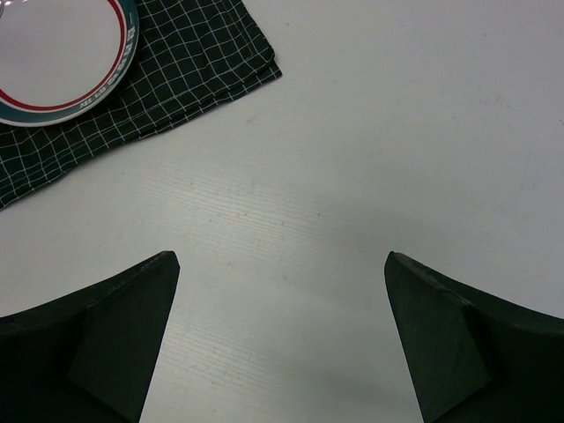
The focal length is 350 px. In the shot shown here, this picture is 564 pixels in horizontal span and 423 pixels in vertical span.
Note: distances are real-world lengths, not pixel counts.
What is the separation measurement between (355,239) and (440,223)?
3.23 inches

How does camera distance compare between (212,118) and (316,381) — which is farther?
(212,118)

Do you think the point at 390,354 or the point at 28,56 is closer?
the point at 390,354

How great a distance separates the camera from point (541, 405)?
0.06 metres

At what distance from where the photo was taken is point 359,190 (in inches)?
13.23

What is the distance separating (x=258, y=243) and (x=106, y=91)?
0.21m

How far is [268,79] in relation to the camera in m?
0.36

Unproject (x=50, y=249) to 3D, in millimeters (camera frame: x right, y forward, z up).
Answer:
(-222, 335, -39)

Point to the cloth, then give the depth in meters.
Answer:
[186,71], 0.359 meters

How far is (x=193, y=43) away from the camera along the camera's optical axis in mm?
366

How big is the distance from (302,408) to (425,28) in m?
0.40

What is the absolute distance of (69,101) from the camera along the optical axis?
0.35 meters

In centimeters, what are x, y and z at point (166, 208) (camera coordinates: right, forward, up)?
(-10.9, 33.9, 0.2)

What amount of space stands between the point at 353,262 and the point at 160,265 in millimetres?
226

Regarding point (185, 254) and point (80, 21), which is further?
point (80, 21)

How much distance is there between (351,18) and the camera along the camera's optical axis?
1.215ft

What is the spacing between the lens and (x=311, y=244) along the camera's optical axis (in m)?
0.33

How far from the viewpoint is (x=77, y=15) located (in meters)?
0.37
